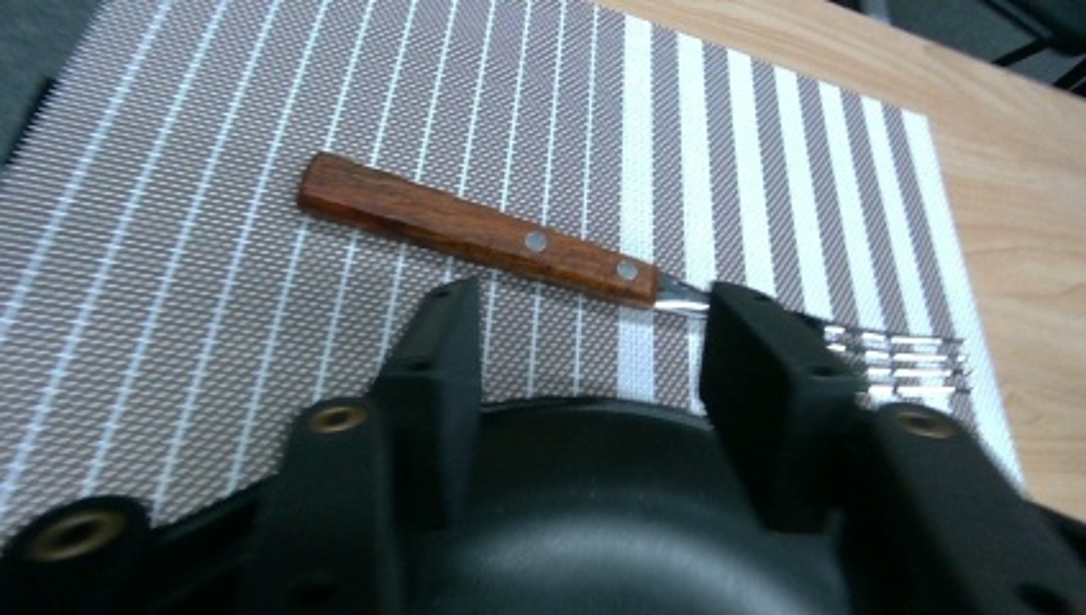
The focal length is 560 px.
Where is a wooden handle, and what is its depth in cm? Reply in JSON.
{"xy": [357, 196], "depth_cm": 14.3}
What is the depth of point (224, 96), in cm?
15.3
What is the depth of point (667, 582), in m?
0.106
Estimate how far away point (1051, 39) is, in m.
0.892
